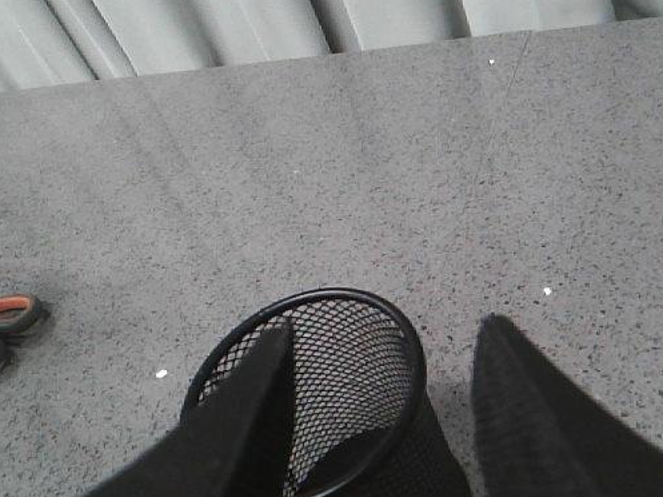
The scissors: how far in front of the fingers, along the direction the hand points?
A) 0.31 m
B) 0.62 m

A

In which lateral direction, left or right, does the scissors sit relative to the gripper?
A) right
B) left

B

